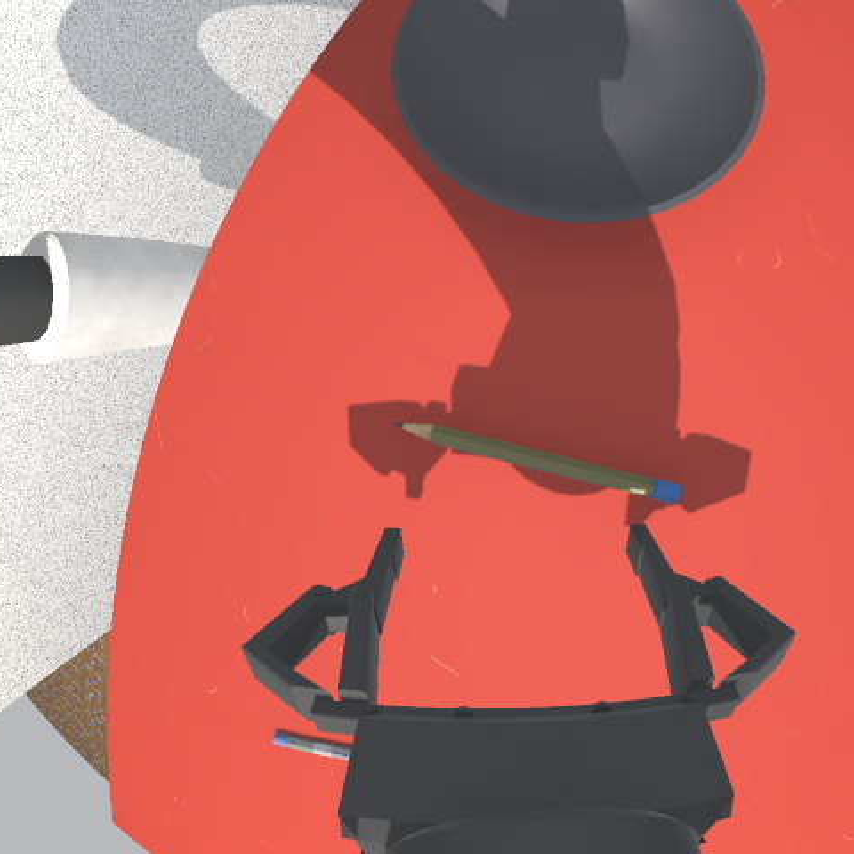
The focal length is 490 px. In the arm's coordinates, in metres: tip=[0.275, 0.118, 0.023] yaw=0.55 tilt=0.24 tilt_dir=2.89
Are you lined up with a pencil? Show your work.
Pencil: pixel (547, 461)
Going straight down, the gripper lands at: (522, 520)
Gap right in the picture ≈ 0.011 m
Gap up in the picture ≈ 0.030 m
Picture right, in the arm's axes = (cos(yaw), sin(yaw)) = (cos(0.55), sin(0.55)) = (0.853, 0.523)
Picture up, in the arm's axes = (-sin(yaw), cos(yaw)) = (-0.523, 0.853)
Move = gap right * picture right + gap up * picture up = 0.011 * (0.853, 0.523) + 0.030 * (-0.523, 0.853) = (-0.006, 0.031) m
New position = tip + move = (0.275, 0.118) + (-0.006, 0.031) = (0.269, 0.149) m
Distance to move = sqrt((-0.006)^2 + 0.031^2) = 0.032 m
Lined up (within 0.02 m)? 0.032 >= 0.02, so no
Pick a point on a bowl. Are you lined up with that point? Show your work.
Bowl: pixel (580, 100)
Going straight down, the gripper lands at: (522, 520)
Gap right in the picture ≈ 0.026 m
Gap up in the picture ≈ 0.178 m
Picture right, in the arm's axes = (cos(yaw), sin(yaw)) = (cos(0.55), sin(0.55)) = (0.853, 0.523)
Picture up, in the arm's axes = (-sin(yaw), cos(yaw)) = (-0.523, 0.853)
Move = gap right * picture right + gap up * picture up = 0.026 * (0.853, 0.523) + 0.178 * (-0.523, 0.853) = (-0.071, 0.165) m
New position = tip + move = (0.275, 0.118) + (-0.071, 0.165) = (0.204, 0.283) m
Distance to move = sqrt((-0.071)^2 + 0.165^2) = 0.180 m
Lined up (within 0.02 m)? 0.180 >= 0.02, so no
